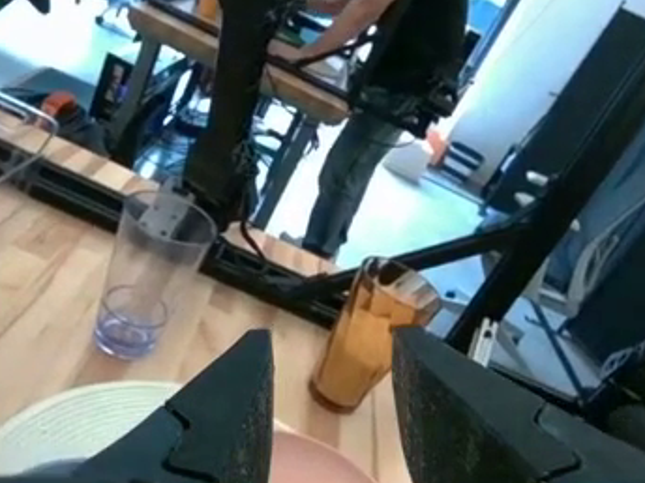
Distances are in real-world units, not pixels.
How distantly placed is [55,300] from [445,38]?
189.8cm

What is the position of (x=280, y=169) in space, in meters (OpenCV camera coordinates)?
(-0.170, -0.280, 2.375)

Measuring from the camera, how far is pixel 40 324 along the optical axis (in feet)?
1.824

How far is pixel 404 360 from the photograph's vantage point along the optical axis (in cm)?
9.8

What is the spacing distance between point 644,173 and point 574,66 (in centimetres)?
251.8

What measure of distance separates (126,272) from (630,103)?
549mm

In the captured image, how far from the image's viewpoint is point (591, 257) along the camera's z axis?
2.803 metres

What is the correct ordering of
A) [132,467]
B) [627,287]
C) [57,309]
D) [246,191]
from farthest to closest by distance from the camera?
[627,287]
[246,191]
[57,309]
[132,467]

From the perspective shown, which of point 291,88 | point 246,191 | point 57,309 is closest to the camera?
point 57,309

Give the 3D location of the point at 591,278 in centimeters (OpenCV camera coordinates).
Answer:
(124.2, 17.2, 291.2)

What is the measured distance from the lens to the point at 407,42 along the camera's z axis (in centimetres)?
220.8

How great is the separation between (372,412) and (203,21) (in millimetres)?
1856

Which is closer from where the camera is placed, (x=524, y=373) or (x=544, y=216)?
(x=544, y=216)

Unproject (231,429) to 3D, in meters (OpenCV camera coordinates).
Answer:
(-0.010, 0.021, 0.068)

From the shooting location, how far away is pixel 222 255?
79.7 cm

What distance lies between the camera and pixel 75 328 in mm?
574

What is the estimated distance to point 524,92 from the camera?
202.80 inches

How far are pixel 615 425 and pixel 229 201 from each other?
623 mm

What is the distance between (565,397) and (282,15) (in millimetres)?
679

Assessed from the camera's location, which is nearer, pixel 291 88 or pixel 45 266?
pixel 45 266

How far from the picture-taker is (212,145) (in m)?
0.657

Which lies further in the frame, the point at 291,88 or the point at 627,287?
the point at 627,287

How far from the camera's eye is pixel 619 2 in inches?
187.79
